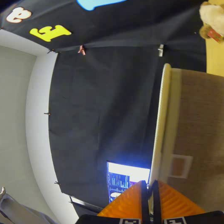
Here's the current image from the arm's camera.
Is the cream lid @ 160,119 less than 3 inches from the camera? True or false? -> False.
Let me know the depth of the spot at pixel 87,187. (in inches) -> 48.4 inches.
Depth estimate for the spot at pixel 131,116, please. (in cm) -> 99.2 centimeters.
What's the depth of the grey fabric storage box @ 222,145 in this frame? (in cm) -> 11.4 centimeters.
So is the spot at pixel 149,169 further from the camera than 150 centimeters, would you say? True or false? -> False.
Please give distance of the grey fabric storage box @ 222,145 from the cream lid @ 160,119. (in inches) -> 3.3 inches.
